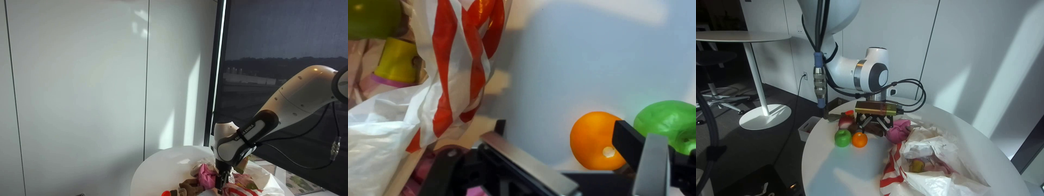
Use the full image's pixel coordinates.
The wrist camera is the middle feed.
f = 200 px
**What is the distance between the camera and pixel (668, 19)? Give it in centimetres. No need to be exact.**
about 25 cm

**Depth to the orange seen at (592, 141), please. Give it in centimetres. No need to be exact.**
about 24 cm

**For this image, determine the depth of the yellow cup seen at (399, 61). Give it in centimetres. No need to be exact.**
about 24 cm

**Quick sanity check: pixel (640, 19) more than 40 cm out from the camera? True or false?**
false

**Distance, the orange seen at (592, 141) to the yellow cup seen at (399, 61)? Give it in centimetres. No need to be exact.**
about 25 cm

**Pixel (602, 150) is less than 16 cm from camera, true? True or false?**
false

